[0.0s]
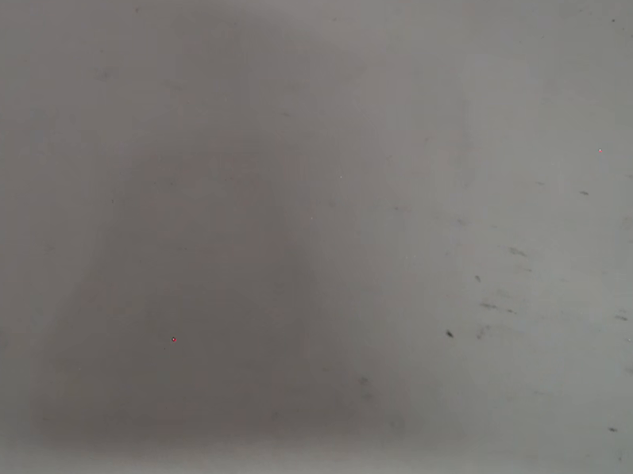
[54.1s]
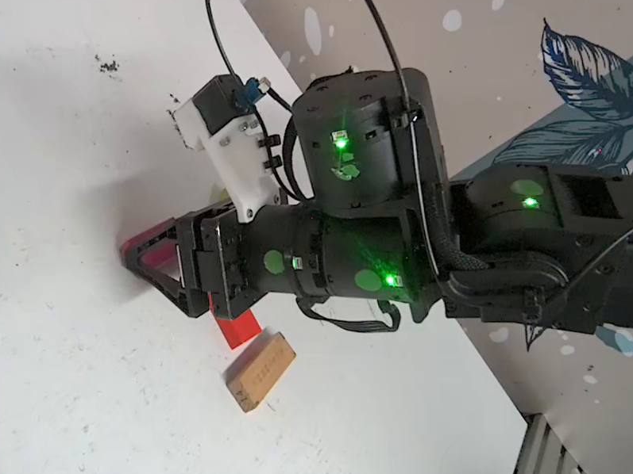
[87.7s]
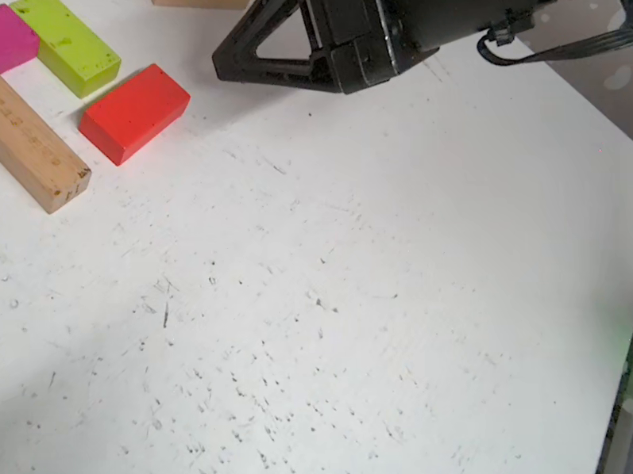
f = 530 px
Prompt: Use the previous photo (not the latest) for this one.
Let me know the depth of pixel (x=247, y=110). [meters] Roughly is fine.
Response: 0.35 m from the camera.

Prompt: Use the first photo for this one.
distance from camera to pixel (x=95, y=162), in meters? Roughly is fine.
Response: That's 0.12 m.

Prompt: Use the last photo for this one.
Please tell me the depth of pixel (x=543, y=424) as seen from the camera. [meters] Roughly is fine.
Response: 0.34 m, roughly.

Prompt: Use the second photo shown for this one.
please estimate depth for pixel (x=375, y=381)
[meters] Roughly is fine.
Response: Pixel (x=375, y=381) sits about 0.58 m away.

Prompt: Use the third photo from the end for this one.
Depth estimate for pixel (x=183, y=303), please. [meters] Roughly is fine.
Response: The camera is 0.13 m from pixel (x=183, y=303).

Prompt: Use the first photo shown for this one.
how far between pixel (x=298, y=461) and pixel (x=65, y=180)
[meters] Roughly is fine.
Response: 0.08 m

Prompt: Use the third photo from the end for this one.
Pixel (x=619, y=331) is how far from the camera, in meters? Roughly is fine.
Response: About 0.17 m from the camera.

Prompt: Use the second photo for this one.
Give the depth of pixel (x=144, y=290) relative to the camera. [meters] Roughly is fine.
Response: Roughly 0.41 m.

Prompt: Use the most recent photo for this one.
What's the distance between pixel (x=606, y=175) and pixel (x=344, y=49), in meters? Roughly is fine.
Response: They're about 0.37 m apart.

